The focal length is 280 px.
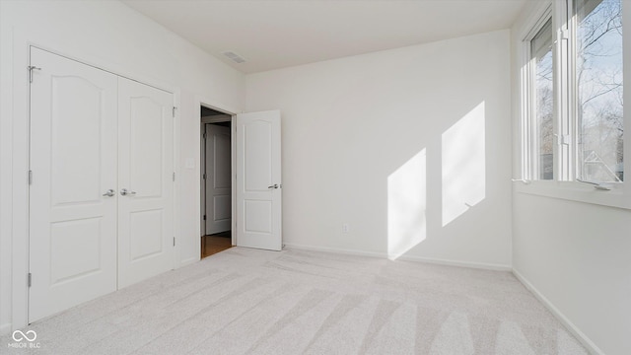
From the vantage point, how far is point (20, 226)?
207cm

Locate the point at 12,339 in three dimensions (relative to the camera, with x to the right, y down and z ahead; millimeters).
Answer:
(-2079, 1112, 1927)

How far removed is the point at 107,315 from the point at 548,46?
4392 mm

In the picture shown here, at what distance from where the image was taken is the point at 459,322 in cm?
212

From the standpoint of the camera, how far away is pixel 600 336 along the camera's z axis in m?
1.69

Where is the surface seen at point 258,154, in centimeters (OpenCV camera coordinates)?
(-88, -36, 434)

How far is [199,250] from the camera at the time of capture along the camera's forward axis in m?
3.71

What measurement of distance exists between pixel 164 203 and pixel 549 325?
375cm

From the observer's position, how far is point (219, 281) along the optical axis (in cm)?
294

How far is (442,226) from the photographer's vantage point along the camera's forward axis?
3.55 meters

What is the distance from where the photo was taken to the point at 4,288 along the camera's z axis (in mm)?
1994

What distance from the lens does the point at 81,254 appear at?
2.46 metres

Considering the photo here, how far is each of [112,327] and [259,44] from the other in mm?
3340

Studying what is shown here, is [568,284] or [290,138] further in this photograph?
[290,138]

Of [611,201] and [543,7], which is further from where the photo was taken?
[543,7]

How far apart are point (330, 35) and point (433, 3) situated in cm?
117

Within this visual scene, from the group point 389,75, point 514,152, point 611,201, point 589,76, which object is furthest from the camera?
point 389,75

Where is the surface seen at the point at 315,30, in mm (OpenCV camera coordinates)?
(6, -1728, 3295)

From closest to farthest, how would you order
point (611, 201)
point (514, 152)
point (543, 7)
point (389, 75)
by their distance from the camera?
point (611, 201) < point (543, 7) < point (514, 152) < point (389, 75)

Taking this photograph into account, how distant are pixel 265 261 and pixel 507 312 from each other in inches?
102

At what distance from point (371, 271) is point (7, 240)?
3.19m

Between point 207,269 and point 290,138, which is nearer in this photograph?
point 207,269

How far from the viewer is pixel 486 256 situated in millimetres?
3367
